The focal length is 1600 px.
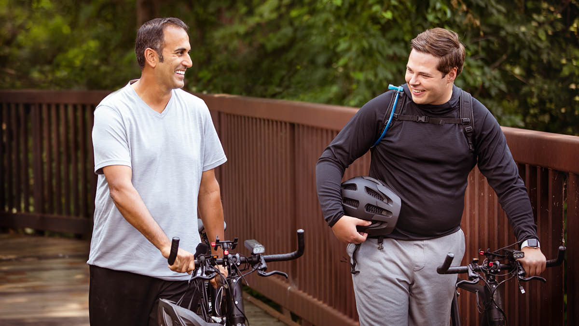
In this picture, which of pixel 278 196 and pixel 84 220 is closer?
pixel 278 196

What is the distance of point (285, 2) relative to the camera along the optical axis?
17688 mm

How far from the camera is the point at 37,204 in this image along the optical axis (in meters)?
18.0

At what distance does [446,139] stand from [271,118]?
5475 millimetres

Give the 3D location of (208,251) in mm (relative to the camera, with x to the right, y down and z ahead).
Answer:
(-320, 351, 6335)

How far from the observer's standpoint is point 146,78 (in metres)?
6.72

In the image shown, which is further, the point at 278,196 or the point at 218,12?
the point at 218,12

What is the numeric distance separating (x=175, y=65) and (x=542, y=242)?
178 cm

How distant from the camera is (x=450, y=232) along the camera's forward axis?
6.76 meters

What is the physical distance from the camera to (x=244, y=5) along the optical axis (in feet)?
68.0

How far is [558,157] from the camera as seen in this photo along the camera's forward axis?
263 inches

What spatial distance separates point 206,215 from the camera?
7.36 meters

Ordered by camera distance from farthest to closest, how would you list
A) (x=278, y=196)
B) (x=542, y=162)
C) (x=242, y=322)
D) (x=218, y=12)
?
(x=218, y=12) → (x=278, y=196) → (x=542, y=162) → (x=242, y=322)

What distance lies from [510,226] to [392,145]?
104cm

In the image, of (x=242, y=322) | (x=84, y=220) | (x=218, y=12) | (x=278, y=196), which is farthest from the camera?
(x=218, y=12)

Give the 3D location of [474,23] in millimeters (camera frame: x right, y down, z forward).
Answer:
(1627, -1225, 14123)

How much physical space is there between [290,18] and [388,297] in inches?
507

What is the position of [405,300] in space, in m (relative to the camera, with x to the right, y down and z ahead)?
(0.49, 0.58, 6.74)

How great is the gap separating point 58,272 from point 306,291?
4.24 meters

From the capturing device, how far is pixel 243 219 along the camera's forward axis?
12899 mm

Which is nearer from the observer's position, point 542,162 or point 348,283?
point 542,162

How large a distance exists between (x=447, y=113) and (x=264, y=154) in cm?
571

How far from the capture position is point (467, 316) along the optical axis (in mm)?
7964
